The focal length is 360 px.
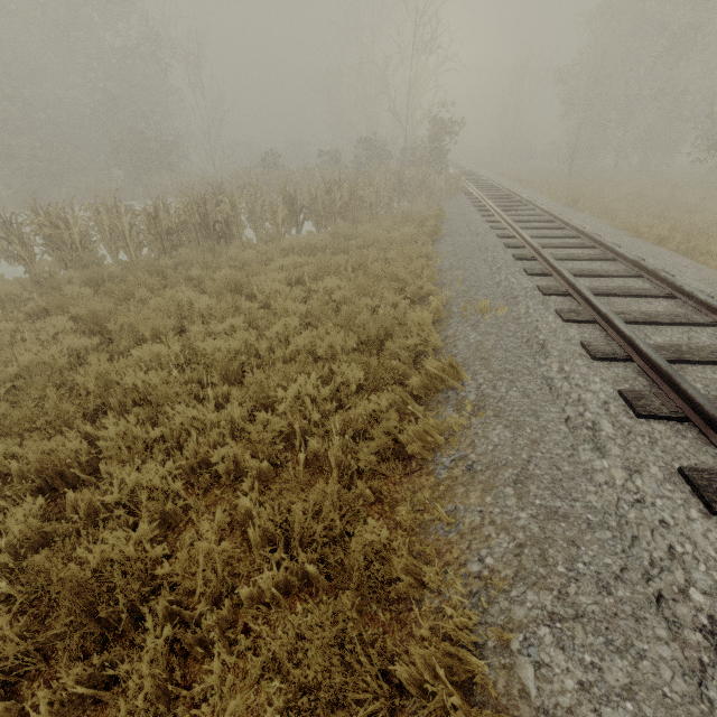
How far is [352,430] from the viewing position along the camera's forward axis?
4062mm

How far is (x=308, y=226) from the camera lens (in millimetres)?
15555

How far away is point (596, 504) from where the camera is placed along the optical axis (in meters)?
2.76

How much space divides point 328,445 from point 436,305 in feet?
10.8

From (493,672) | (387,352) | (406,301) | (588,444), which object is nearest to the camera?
(493,672)

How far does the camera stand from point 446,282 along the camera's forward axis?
24.5ft

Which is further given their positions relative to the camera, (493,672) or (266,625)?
(266,625)

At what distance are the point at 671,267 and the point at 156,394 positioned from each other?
32.1 ft

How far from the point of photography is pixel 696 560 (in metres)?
2.26

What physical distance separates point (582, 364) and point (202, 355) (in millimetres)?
5191

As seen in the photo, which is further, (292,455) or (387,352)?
(387,352)

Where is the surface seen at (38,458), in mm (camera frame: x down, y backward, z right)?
(1000, -3574, -3189)

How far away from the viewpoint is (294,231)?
1484 cm

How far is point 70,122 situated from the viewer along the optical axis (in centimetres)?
2464

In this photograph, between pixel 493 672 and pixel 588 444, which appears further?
pixel 588 444

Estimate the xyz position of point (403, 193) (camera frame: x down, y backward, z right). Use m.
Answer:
(-8.58, -18.62, 2.36)

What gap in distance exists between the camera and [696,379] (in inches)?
151

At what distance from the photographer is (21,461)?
373 centimetres

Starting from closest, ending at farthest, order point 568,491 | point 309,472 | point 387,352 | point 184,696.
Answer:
point 184,696 → point 568,491 → point 309,472 → point 387,352

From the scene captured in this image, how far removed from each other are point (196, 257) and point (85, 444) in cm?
681

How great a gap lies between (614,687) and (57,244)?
12.5 meters

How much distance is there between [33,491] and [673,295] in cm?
875

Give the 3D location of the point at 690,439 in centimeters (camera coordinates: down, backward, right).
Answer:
(70, -310, 287)
